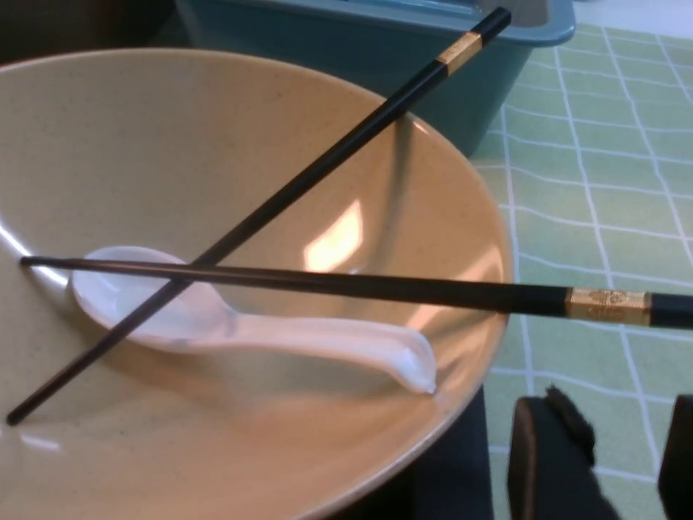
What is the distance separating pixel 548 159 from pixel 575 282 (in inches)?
4.04

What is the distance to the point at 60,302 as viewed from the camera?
0.24 metres

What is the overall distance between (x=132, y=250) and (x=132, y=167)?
33mm

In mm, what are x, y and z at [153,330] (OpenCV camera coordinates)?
(-63, 23, 215)

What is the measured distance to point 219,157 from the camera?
0.26 m

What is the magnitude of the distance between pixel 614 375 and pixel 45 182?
23.3 centimetres

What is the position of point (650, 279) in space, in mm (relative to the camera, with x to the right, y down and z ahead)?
(141, 9, 300)

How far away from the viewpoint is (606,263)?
30.8cm

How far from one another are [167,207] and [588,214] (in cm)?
20.9

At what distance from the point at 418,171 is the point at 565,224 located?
0.470 ft

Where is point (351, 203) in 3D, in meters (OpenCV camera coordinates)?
(0.002, -0.021, 0.237)

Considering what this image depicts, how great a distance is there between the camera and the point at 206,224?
263mm

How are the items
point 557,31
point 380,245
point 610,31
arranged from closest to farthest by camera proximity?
point 380,245 → point 557,31 → point 610,31

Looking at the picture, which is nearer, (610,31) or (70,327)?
(70,327)

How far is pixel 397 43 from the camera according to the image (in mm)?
307

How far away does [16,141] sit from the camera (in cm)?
25.1

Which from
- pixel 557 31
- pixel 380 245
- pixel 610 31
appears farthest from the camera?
pixel 610 31

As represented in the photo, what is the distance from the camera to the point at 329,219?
0.794ft

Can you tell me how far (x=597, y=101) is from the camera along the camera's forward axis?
426mm

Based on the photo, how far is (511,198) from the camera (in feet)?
1.13

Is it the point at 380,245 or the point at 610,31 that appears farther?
the point at 610,31

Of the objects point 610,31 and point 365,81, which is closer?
point 365,81

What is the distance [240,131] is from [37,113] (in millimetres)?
75
